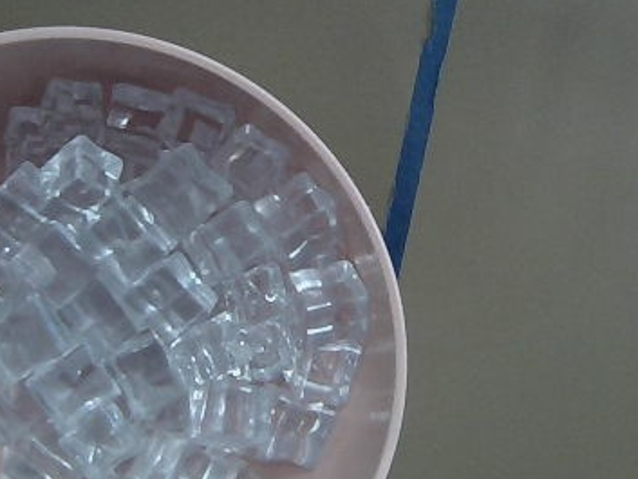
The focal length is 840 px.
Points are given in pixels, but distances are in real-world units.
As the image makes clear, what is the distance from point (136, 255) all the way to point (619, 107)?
0.199m

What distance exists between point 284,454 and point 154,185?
10.7 cm

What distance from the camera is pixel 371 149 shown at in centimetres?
34.0

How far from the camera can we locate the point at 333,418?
1.003ft

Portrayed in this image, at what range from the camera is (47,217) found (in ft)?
0.963

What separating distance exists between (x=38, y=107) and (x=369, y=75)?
127mm

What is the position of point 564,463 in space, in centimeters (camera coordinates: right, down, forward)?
(10.4, 9.4, 35.8)

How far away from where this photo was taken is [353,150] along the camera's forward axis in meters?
0.340

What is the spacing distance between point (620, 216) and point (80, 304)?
214 millimetres

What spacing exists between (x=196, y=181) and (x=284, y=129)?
0.136 feet

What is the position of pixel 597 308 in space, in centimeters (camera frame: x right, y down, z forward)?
(11.6, 2.9, 34.8)

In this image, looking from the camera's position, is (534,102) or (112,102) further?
(534,102)

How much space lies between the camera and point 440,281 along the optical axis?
1.140 feet

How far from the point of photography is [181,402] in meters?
0.305

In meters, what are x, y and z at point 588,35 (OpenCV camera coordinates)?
(0.110, -0.083, 0.331)

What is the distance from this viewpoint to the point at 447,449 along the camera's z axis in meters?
0.358

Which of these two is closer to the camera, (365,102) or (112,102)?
(112,102)

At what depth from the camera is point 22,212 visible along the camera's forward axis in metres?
0.295

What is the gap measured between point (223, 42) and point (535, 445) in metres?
0.212

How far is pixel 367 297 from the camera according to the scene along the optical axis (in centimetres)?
29.0
